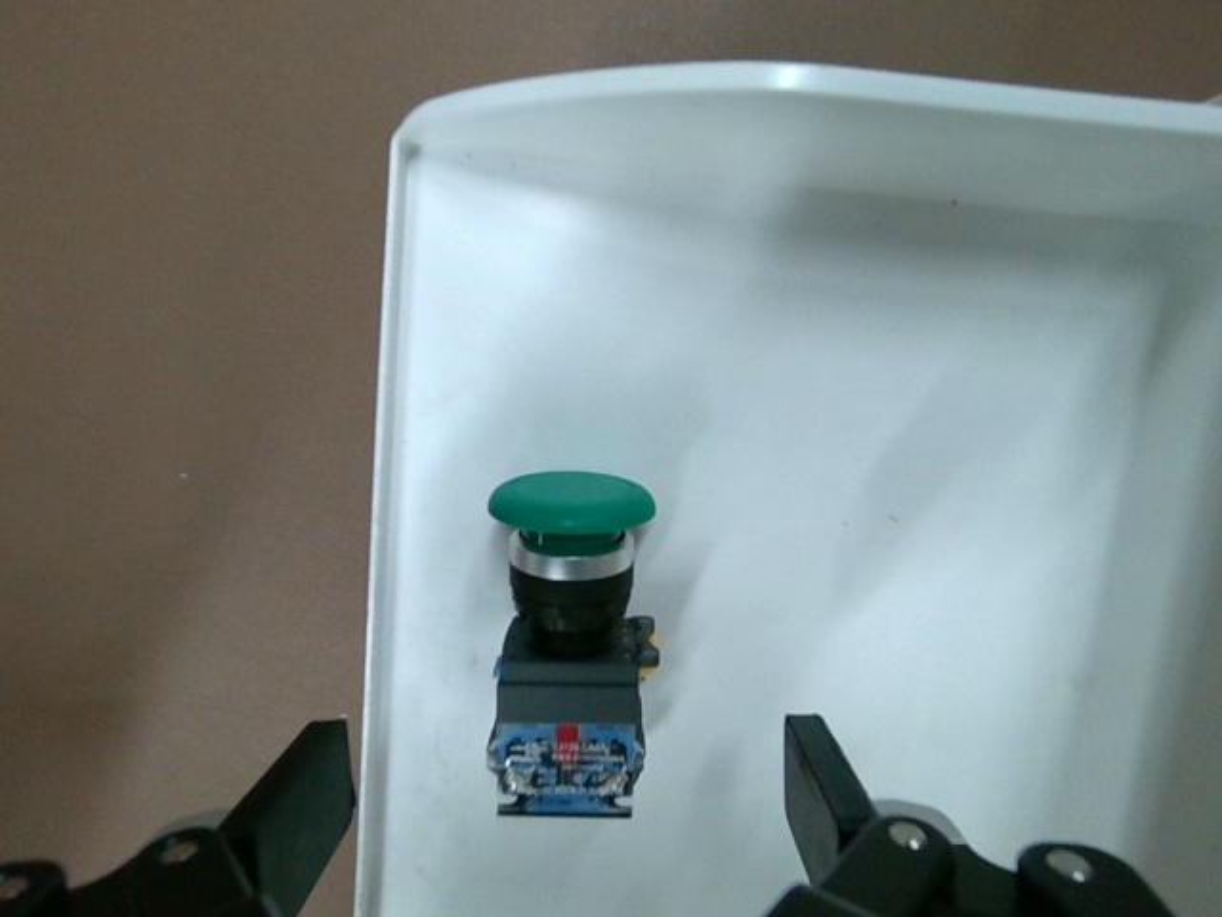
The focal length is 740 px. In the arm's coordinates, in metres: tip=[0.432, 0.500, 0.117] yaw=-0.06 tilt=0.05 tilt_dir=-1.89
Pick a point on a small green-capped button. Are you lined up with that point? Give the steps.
Small green-capped button: pixel (568, 639)
Going straight down, the gripper lands at: (567, 722)
Offset right in the picture: about 0.000 m
Offset up in the picture: about 0.017 m
Picture right, in the arm's axes = (cos(yaw), sin(yaw)) = (cos(-0.06), sin(-0.06)) = (0.998, -0.060)
Picture up, in the arm's axes = (-sin(yaw), cos(yaw)) = (0.060, 0.998)
Move = offset right * picture right + offset up * picture up = 0.000 * (0.998, -0.060) + 0.017 * (0.060, 0.998) = (0.001, 0.017) m
Goal = tip + move = (0.432, 0.500) + (0.001, 0.017) = (0.433, 0.517) m
Distance to move = sqrt(0.001^2 + 0.017^2) = 0.017 m
Lined up (within 0.02 m)? 0.017 < 0.02, so yes
